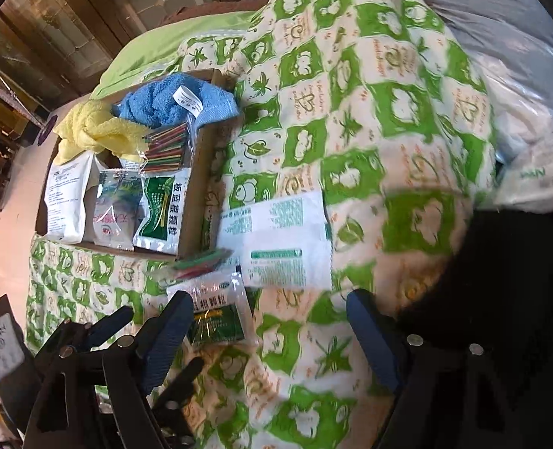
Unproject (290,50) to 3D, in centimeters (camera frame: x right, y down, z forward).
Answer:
(1.3, -15.8, 17.2)

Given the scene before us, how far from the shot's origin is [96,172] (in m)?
0.213

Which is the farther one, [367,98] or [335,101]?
[335,101]

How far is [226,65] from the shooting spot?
0.218m

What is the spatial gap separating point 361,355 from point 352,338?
0.011 m

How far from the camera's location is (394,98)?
0.113 m

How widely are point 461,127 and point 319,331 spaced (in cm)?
18.3

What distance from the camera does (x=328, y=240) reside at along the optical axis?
145mm

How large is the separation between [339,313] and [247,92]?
8.54 inches

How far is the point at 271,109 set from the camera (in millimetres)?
199

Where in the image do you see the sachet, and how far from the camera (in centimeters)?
(278, 243), 16.8 centimeters

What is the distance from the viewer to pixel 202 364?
0.488ft

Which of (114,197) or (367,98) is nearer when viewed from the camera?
(367,98)

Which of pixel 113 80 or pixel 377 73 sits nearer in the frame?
pixel 377 73

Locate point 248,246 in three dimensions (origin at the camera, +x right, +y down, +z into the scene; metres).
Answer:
(-0.022, 0.017, 0.186)

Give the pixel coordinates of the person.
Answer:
[515,293]

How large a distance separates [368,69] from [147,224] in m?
0.225

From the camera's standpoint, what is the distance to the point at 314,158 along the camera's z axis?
167mm

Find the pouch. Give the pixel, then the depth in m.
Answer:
(217, 312), 0.184 m

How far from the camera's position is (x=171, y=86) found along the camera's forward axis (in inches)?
7.30
